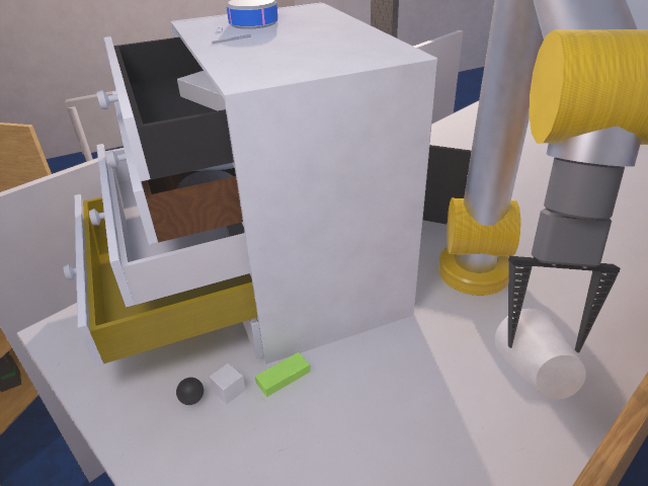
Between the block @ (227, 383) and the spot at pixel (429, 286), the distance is 45.0 centimeters.
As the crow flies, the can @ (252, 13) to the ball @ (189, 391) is 61.2 centimeters.
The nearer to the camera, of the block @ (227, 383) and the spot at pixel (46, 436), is the block @ (227, 383).
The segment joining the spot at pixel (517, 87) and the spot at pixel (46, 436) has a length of 188.8 centimeters.
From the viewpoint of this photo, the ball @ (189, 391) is 79.7 centimeters away.
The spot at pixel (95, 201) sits 102.1 centimeters from the camera.
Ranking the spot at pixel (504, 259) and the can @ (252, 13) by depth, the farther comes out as the spot at pixel (504, 259).
